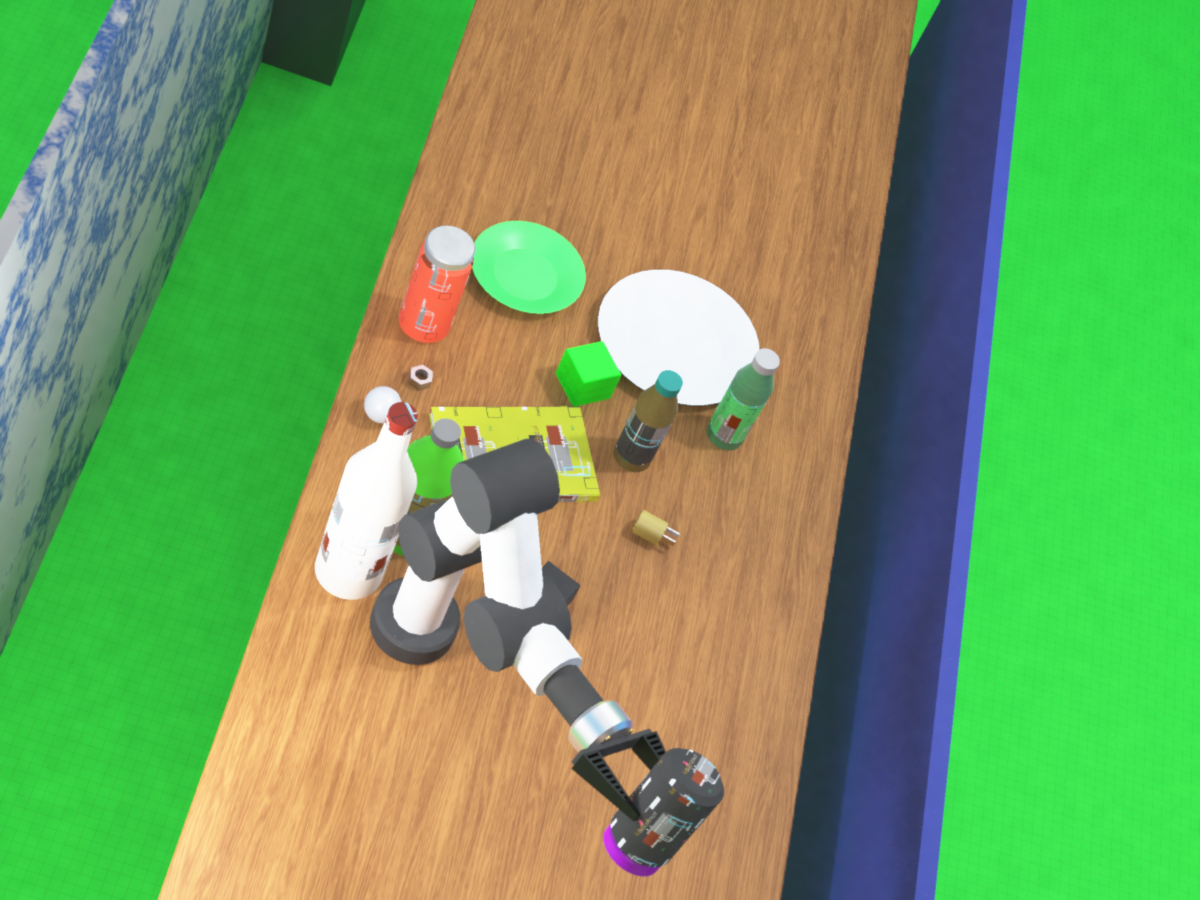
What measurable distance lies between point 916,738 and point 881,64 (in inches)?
48.74

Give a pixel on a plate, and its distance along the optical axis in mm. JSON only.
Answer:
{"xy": [528, 267], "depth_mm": 2661}

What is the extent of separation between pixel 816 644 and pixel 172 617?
1.051 m

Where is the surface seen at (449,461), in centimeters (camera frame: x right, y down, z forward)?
(-16.0, 1.2, 225.3)

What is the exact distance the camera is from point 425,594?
221.4cm

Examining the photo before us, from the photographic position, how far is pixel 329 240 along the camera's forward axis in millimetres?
3530

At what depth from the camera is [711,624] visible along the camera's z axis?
7.988 ft

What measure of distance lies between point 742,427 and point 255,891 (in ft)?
2.705

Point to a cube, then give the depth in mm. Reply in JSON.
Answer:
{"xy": [588, 373], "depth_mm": 2527}

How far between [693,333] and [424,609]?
618 millimetres

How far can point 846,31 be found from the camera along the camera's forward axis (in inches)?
121.82

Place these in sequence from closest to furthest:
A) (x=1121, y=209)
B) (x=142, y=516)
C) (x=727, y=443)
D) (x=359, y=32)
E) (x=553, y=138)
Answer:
(x=727, y=443), (x=553, y=138), (x=142, y=516), (x=359, y=32), (x=1121, y=209)

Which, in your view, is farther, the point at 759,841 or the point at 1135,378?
the point at 1135,378

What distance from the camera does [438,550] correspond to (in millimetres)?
2126

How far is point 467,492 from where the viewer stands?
2018 millimetres

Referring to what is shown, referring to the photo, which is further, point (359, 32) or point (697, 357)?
point (359, 32)

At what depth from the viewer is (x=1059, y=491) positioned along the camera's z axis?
366.1cm

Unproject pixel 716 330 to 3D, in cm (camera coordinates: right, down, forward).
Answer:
(14.8, -15.2, 268.6)

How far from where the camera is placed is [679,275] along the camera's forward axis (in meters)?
2.704
